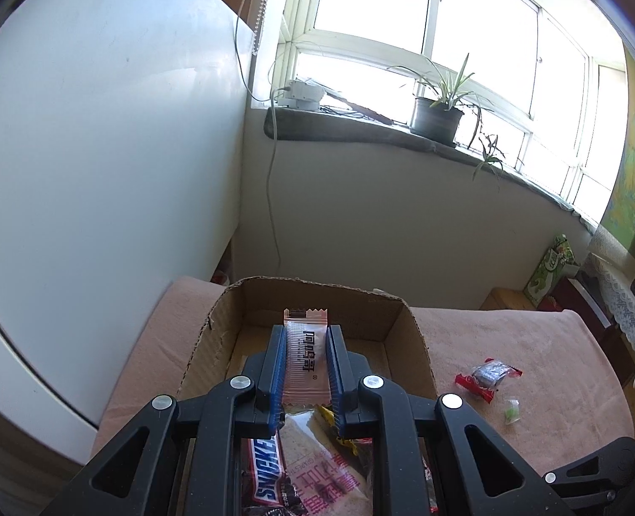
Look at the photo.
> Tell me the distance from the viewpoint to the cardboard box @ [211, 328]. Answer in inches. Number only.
7.2
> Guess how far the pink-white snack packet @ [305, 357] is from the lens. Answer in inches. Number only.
4.5
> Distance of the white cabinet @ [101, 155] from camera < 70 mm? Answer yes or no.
No
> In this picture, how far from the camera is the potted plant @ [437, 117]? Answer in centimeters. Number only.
57.1
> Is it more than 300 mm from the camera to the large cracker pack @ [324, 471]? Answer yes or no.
No
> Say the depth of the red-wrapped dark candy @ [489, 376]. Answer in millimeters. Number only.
200
